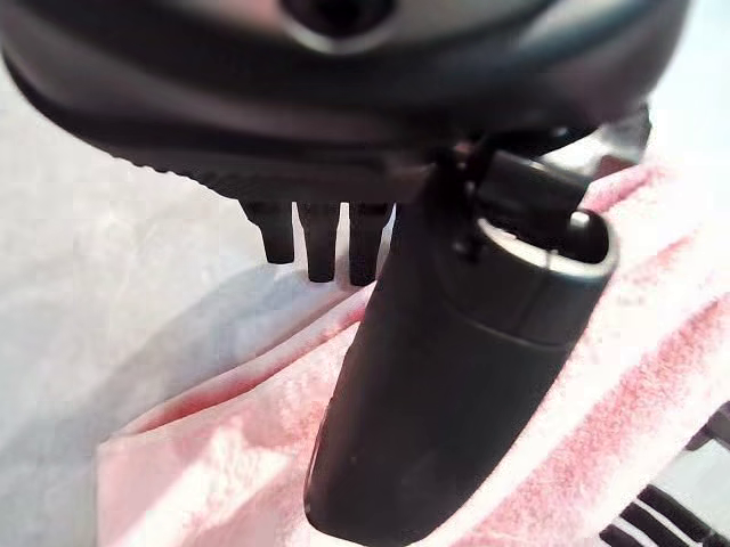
> Which one is closer up, the spot at pixel (370, 522) or the spot at pixel (138, 227)?
the spot at pixel (370, 522)
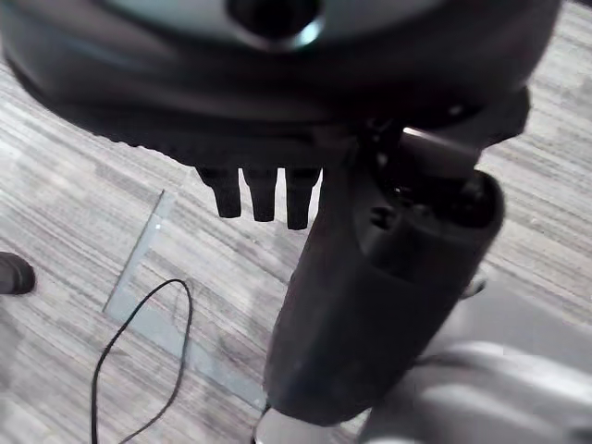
> Which one is closer up, the spot at pixel (313, 155) or the spot at pixel (131, 262)?
the spot at pixel (313, 155)
